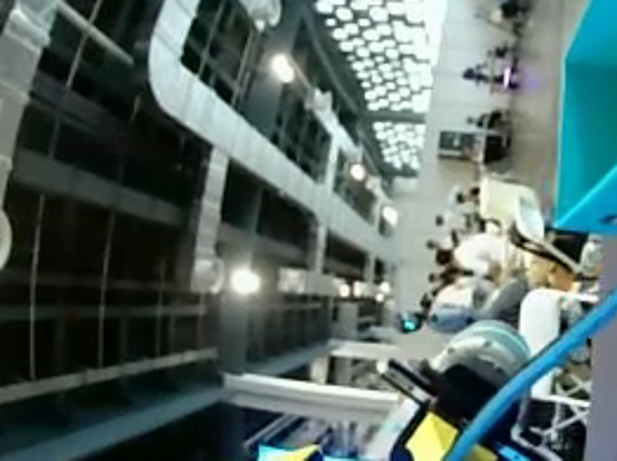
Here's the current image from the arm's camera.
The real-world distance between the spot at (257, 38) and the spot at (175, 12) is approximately 6.5 ft.
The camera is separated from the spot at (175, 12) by 19.0 ft.
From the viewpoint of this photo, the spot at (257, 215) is 26.0 ft away.
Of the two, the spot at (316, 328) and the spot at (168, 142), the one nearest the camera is the spot at (168, 142).
